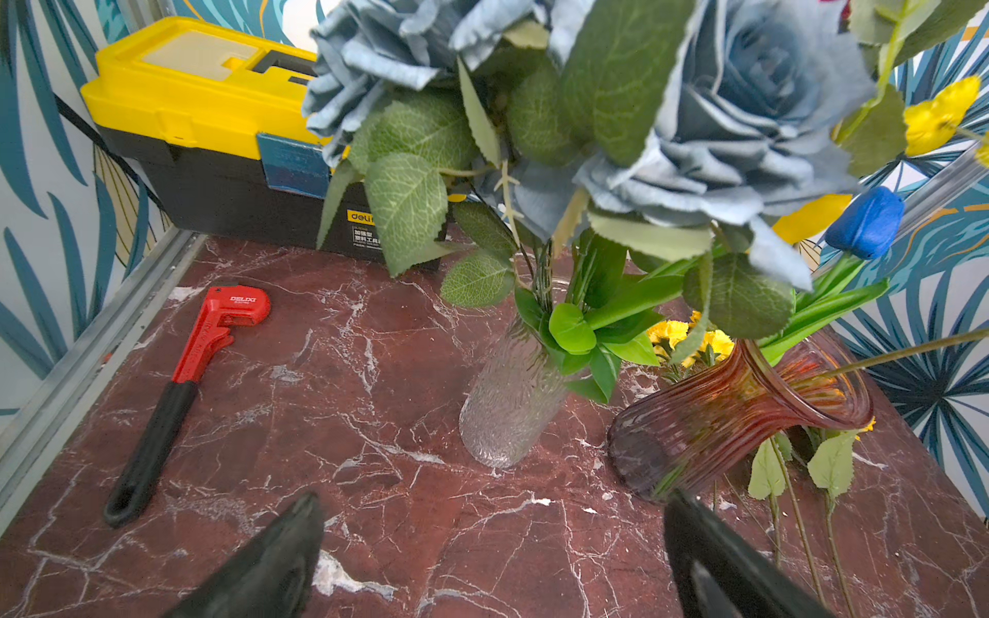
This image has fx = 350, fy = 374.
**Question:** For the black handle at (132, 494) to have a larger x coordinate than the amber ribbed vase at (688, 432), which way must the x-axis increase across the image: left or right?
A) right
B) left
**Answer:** B)

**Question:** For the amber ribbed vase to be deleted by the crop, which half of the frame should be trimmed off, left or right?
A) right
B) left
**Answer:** A)

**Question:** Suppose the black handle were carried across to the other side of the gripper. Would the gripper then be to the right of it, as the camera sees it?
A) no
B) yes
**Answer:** A)

